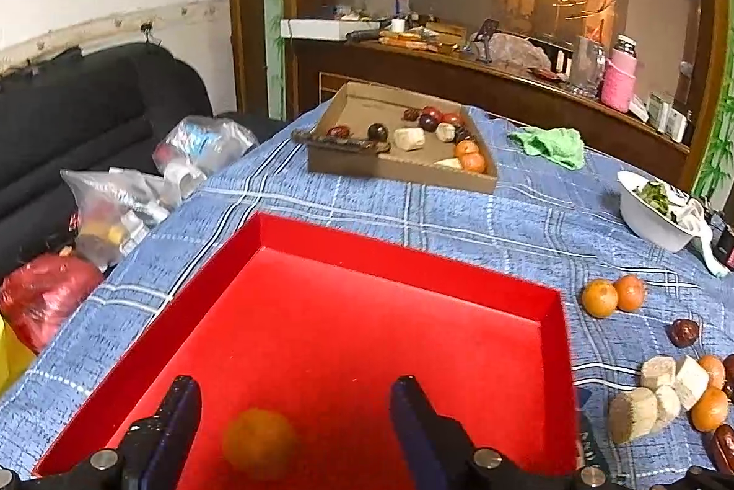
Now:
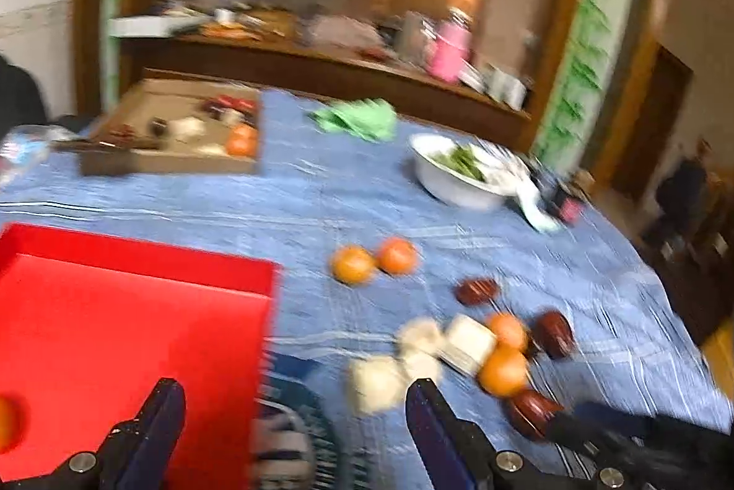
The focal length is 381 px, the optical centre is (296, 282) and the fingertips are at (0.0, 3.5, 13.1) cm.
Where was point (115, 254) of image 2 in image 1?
[382, 260]
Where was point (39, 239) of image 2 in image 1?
[289, 234]
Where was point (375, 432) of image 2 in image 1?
[628, 458]
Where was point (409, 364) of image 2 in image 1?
[662, 398]
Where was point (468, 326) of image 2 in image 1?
[691, 365]
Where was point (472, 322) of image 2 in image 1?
[693, 362]
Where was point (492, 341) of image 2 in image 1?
[707, 380]
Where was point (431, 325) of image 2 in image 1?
[671, 362]
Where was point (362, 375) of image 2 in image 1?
[634, 404]
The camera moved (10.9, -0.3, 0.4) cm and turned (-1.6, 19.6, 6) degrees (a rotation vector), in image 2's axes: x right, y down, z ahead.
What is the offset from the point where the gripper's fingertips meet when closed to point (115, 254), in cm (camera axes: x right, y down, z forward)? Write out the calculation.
Match in image 1: (382, 260)
Lens distortion: too large to triangulate
Depth ≈ 26.6 cm
Right of the camera ≈ -13.7 cm
Down from the camera ≈ -2.1 cm
Offset = (right, down, depth) − fingertips = (-13.7, -2.1, 26.6) − (0.0, 3.5, 13.1) = (-13.7, -5.6, 13.5) cm
Would the fingertips close on that exact spot? no
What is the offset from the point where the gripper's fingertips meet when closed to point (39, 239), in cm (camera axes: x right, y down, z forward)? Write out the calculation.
Match in image 1: (289, 234)
Lens distortion: too large to triangulate
Depth ≈ 26.1 cm
Right of the camera ≈ -21.1 cm
Down from the camera ≈ -3.5 cm
Offset = (right, down, depth) − fingertips = (-21.1, -3.5, 26.1) − (0.0, 3.5, 13.1) = (-21.1, -7.0, 13.0) cm
Would the fingertips close on that exact spot? no
